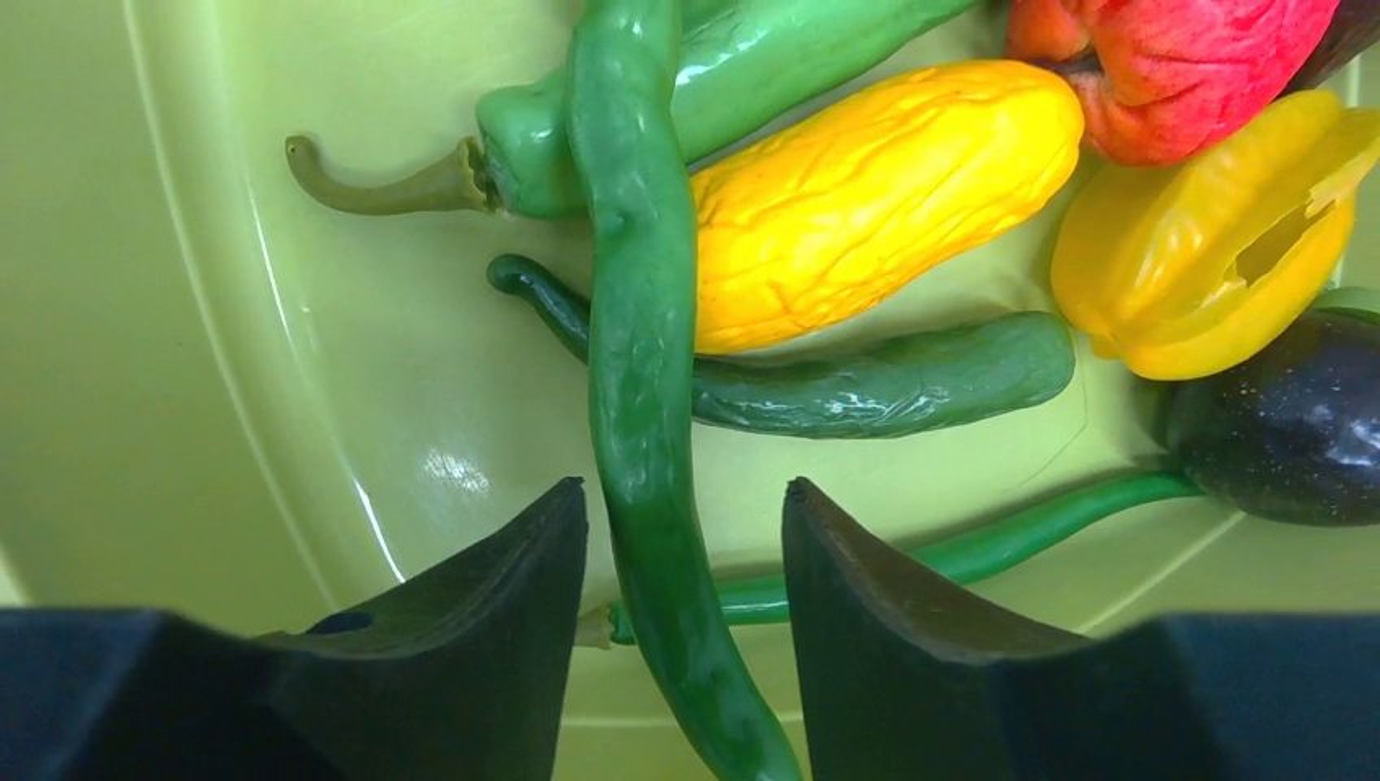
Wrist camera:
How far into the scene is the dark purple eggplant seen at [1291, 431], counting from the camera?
Close to 192 mm.

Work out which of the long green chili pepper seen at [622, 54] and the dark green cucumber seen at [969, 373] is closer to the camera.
Pretty sure it's the long green chili pepper.

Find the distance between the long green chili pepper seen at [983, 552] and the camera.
I'd say 222 mm.

